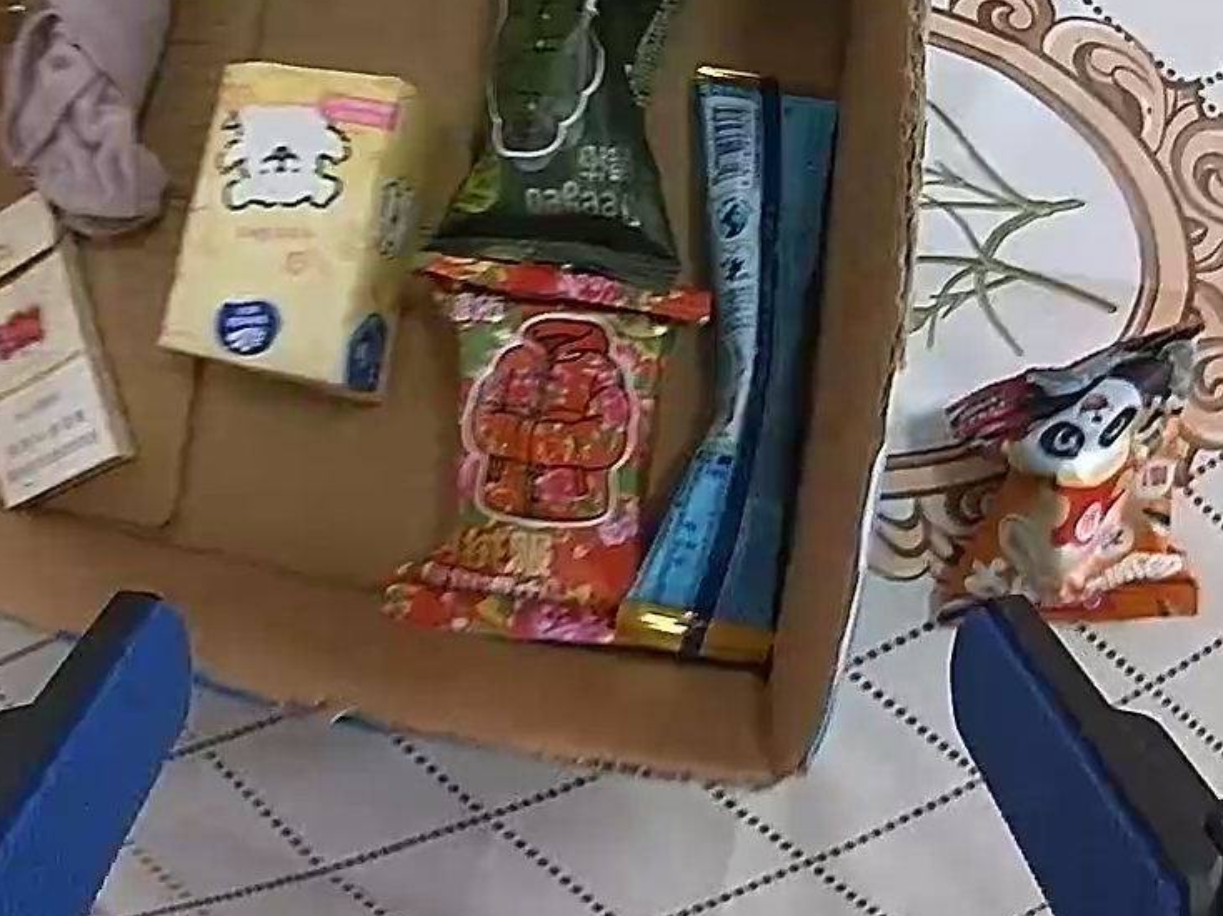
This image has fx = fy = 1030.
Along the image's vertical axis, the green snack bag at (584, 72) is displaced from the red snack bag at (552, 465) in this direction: up.
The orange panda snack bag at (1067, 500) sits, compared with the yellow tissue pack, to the right in the photo.
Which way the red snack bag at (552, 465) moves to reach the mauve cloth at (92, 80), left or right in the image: left.
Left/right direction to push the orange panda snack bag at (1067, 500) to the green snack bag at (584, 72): left.
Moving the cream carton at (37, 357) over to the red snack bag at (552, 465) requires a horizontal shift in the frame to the right.
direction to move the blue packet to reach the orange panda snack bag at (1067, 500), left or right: right
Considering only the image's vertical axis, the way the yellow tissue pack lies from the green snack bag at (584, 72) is down.
